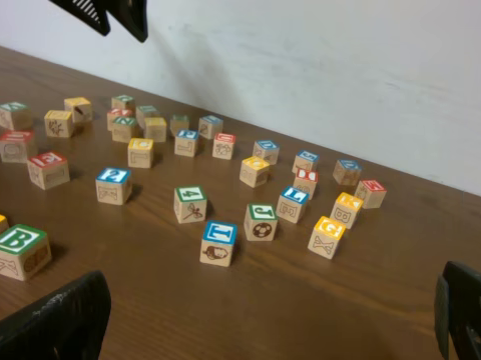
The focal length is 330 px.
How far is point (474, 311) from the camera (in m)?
0.080
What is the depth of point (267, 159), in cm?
51.4
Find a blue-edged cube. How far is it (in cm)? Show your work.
Location: (218, 236)
Edge pixels: (214, 264), (222, 222)
Span in the image = √((222 - 214)² + (264 - 222)²) = 43 px
Actual span ≈ 4.1 cm
Depth = focal length · actual span / span in the image = 330 · 4.1 / 43 = 31.5 cm
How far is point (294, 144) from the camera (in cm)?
61.9
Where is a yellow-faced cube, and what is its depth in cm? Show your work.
Location: (328, 231)
Edge pixels: (318, 253), (333, 220)
Span in the image = √((333 - 318)² + (253 - 220)²) = 36 px
Actual span ≈ 4.0 cm
Depth = focal length · actual span / span in the image = 330 · 4.0 / 36 = 36.7 cm
